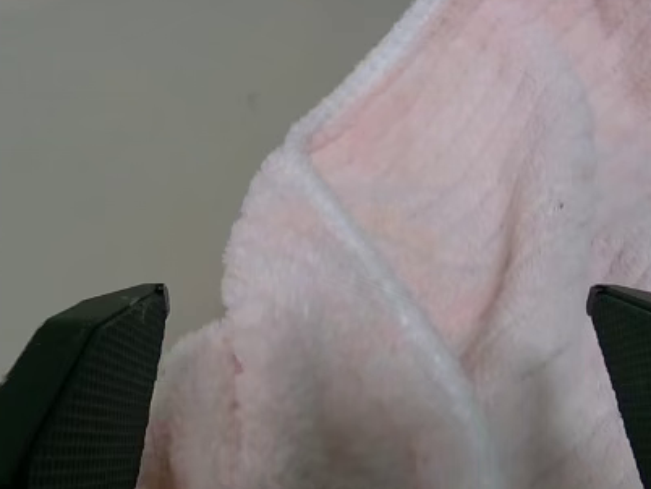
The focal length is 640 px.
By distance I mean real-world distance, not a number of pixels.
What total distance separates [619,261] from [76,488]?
0.451 feet

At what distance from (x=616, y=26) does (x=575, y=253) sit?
0.094 metres

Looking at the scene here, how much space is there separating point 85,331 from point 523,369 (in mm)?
92

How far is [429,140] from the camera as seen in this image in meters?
0.186

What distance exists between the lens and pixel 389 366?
4.78 inches

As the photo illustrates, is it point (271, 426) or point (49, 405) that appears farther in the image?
point (271, 426)

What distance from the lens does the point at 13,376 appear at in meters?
0.068

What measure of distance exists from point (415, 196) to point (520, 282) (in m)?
0.039

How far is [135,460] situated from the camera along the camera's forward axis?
8.6 centimetres

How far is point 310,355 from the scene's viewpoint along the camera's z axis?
0.404ft

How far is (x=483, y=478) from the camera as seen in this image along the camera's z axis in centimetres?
10.8

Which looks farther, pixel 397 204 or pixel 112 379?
pixel 397 204

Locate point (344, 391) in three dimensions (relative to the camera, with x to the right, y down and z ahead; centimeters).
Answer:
(0.3, 2.7, 11.9)

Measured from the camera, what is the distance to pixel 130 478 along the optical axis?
0.083m

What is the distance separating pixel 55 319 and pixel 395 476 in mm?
62

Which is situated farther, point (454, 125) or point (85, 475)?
point (454, 125)

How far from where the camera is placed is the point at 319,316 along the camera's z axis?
0.130 meters

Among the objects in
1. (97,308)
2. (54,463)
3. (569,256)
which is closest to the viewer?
(54,463)

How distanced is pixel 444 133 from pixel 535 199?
0.115 feet

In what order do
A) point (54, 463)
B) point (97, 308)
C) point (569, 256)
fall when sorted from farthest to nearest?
point (569, 256) → point (97, 308) → point (54, 463)

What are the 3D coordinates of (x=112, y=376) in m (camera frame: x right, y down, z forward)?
(-0.027, 0.017, 0.079)

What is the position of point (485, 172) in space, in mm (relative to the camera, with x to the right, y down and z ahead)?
(44, -20, 177)

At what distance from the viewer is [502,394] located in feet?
0.424
